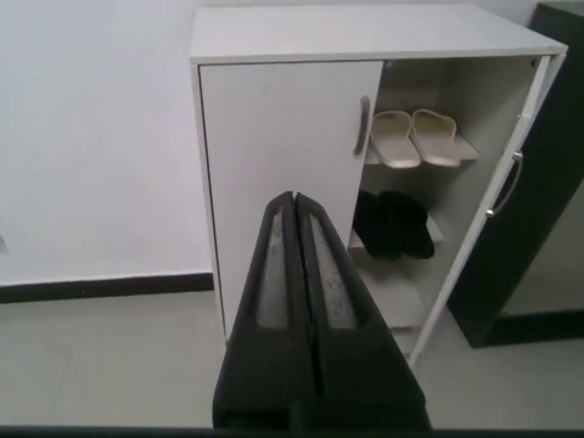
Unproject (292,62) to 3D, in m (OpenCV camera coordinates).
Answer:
(0.000, -0.194, 0.499)

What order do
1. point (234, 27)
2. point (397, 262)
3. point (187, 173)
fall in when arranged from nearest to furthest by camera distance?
point (234, 27), point (187, 173), point (397, 262)

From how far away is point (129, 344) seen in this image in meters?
0.994

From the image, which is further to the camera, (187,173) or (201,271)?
(201,271)

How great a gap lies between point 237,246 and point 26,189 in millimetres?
537

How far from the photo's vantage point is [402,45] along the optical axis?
0.528 meters

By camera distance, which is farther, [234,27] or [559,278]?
[559,278]

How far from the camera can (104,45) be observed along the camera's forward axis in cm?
69.3

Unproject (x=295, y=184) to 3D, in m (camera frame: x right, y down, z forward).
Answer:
(0.003, -0.054, 0.620)

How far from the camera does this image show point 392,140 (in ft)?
2.370

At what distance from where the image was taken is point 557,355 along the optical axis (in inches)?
42.80

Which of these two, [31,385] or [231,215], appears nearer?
[231,215]

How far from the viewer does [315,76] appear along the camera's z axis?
20.27 inches

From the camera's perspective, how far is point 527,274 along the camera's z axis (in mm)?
874

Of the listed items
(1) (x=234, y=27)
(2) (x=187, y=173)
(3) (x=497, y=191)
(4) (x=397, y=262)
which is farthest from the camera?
(4) (x=397, y=262)

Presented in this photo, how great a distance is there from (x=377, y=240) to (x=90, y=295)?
788 mm

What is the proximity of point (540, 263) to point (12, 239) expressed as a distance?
1200 millimetres

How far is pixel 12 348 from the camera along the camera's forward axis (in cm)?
96.2

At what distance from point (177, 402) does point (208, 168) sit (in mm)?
622

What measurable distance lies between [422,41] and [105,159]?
0.651 m

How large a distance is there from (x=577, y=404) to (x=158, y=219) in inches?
43.45

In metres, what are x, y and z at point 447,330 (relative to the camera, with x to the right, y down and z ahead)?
(0.414, 0.300, 1.102)

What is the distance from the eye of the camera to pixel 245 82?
49.9cm
